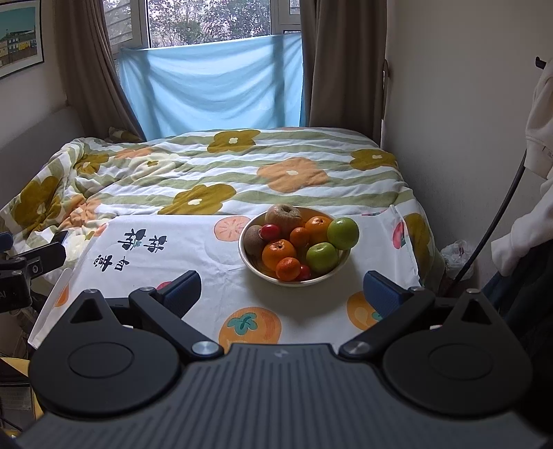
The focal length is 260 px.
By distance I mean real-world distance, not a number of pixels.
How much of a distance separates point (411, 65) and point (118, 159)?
1.61 m

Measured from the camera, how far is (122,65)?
1.35m

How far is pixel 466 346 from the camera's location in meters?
0.05

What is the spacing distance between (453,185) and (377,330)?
1.04 m

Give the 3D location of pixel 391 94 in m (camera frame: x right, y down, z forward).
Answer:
(0.653, -0.696, 1.293)

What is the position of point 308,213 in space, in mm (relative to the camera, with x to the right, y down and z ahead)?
(59, 2, 526)

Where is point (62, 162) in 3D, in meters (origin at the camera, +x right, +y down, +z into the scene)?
(-1.014, -0.234, 0.866)

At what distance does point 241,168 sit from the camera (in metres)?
1.10

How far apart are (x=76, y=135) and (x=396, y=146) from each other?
211.1 cm

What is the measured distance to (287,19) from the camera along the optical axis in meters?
1.30

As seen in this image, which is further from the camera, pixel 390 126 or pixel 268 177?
pixel 390 126

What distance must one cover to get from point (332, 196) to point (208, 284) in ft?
2.07

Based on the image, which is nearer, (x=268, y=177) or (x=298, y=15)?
(x=268, y=177)

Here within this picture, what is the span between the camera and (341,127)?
1579mm

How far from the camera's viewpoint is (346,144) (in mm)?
1280

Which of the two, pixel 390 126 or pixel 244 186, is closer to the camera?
pixel 244 186

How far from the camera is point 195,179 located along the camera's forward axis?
1.07 m

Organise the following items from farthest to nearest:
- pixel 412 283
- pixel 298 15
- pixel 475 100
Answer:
pixel 298 15, pixel 475 100, pixel 412 283

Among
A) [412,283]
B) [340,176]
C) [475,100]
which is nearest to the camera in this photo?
[412,283]

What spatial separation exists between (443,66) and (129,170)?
1.53m

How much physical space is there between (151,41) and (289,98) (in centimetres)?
107.7

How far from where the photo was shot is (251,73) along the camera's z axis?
1.51 m

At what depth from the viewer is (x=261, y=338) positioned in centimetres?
34.1
